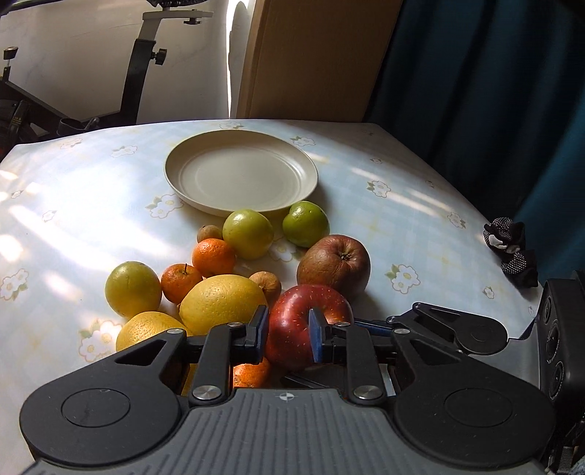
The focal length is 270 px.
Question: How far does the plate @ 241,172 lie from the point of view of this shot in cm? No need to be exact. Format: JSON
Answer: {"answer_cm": 35}

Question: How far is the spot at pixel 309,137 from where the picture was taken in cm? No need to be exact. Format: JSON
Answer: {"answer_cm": 47}

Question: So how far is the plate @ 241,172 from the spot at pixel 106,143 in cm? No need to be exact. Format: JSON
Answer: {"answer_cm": 25}

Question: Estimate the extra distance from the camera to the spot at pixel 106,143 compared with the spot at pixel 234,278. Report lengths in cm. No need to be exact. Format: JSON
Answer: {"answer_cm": 17}

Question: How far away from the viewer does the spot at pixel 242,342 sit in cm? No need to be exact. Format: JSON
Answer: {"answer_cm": 10}

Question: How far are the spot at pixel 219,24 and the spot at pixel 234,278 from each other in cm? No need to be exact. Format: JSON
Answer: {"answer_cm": 92}

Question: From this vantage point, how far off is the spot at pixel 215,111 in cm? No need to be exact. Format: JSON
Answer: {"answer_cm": 85}

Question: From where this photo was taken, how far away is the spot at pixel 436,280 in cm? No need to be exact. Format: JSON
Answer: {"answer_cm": 29}

